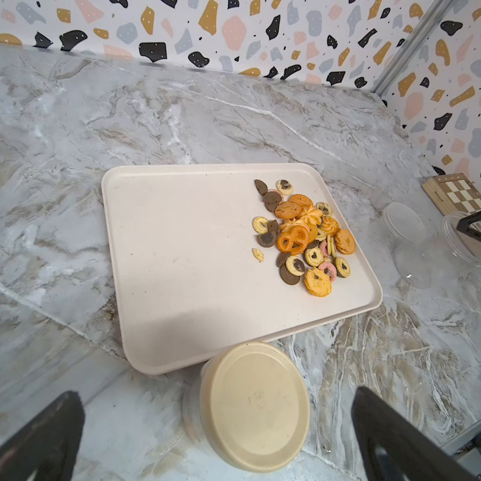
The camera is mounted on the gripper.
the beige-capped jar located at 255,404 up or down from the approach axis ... Down.
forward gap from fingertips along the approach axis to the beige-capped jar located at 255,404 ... 6.4 centimetres.
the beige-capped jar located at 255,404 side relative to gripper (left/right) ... Right.
